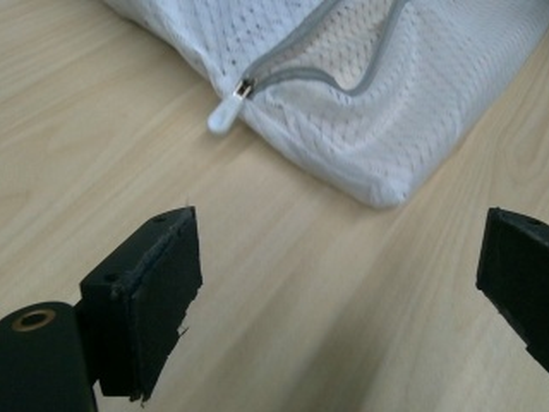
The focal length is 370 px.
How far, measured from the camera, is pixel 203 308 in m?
0.14

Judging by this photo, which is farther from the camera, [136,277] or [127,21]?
[127,21]

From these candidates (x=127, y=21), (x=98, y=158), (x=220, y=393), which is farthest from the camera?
(x=127, y=21)

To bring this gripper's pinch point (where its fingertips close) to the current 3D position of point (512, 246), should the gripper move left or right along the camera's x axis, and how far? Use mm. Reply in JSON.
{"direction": "right", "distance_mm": 34}

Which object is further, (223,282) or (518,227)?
(223,282)

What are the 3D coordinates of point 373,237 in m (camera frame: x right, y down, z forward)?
(0.041, 0.013, 0.151)

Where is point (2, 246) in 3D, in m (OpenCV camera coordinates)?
(-0.102, 0.015, 0.149)

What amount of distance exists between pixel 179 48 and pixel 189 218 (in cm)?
12.4

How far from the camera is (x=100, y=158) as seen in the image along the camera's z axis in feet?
0.56

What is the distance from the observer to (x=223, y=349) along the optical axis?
12.9 cm

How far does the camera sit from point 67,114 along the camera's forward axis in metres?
0.18

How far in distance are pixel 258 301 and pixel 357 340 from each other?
1.51 inches

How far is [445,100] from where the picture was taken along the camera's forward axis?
19.4 cm

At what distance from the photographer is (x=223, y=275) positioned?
143 millimetres

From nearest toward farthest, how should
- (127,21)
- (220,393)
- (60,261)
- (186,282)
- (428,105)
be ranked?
1. (186,282)
2. (220,393)
3. (60,261)
4. (428,105)
5. (127,21)

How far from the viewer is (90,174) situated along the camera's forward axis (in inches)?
6.55

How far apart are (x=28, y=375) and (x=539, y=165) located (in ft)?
0.68

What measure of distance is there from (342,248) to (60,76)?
166 mm

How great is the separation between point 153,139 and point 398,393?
0.15 metres

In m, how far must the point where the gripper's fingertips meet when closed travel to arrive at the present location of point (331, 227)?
0.04

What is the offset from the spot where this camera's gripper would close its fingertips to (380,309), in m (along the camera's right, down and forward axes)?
(0.020, 0.031, 0.023)

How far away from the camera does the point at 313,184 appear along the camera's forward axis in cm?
16.4

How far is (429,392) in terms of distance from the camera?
0.396 ft

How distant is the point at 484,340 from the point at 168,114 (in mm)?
168

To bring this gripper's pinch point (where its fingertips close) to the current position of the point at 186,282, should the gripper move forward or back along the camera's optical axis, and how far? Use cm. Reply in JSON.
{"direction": "back", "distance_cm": 2.2}

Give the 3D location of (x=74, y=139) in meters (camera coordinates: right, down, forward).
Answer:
(-0.090, -0.030, 0.176)

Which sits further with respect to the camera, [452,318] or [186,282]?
[452,318]
